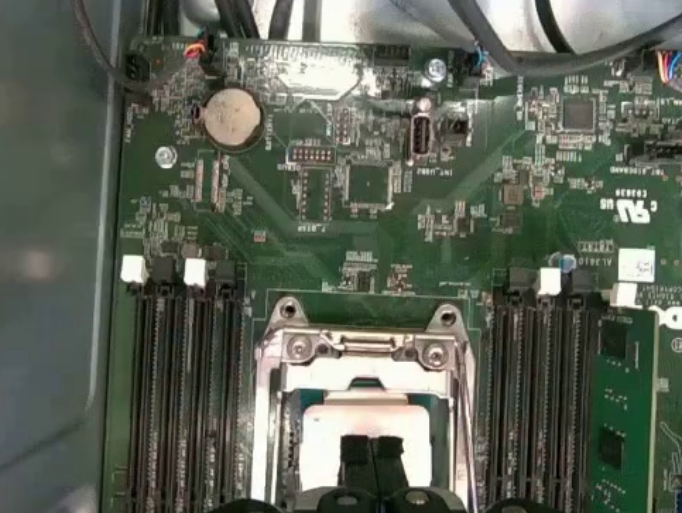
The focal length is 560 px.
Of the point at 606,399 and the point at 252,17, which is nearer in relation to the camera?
the point at 606,399

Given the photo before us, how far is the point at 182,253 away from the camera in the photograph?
196mm

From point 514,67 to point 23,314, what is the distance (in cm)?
16.5

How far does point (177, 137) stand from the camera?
0.650 feet

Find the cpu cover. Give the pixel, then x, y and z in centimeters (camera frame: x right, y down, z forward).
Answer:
(366,351), at (0.9, 3.2, 19.2)

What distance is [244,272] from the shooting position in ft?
0.647

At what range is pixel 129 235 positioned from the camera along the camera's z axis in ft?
0.648

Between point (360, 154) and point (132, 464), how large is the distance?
13.4 cm

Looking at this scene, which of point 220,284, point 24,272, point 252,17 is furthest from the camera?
point 252,17

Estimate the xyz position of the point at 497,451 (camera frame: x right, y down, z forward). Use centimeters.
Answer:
(5.4, 6.7, 19.4)

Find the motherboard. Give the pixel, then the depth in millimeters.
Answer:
(359,181), 198 millimeters

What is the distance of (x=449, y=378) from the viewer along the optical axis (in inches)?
7.51

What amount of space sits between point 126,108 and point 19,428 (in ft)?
0.364

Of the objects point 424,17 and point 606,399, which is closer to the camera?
point 606,399

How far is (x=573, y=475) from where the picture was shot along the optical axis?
0.193 meters

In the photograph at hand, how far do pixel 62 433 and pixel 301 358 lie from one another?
0.077 m

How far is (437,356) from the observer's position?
19.0cm

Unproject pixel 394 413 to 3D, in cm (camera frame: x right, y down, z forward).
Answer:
(1.8, 5.2, 18.6)

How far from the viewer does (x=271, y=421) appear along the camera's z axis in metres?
0.194
